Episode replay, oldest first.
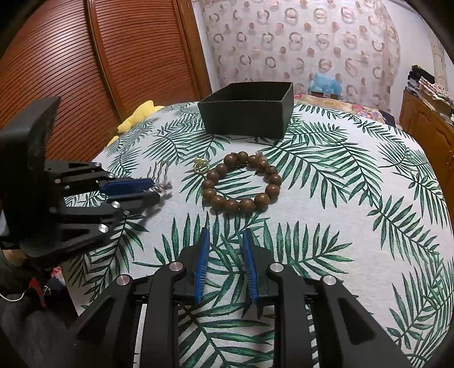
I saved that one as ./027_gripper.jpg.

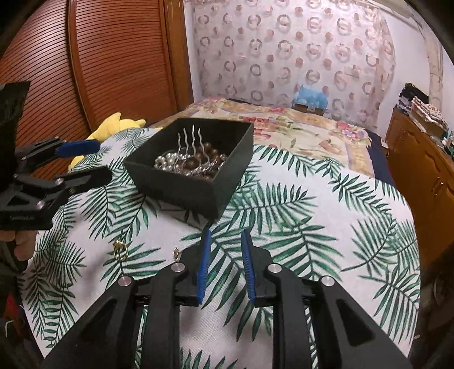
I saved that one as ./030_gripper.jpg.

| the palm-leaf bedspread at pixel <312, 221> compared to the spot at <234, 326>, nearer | spot at <234, 326> |
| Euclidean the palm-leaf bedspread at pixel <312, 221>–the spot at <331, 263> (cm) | 5 |
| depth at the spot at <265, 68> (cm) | 155 |
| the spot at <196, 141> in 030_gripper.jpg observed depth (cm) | 27 |
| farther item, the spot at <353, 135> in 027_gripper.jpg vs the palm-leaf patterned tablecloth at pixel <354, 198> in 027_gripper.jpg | spot at <353, 135> in 027_gripper.jpg |
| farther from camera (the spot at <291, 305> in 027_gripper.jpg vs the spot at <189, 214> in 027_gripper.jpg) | spot at <189, 214> in 027_gripper.jpg |
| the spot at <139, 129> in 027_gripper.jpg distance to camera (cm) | 40 |
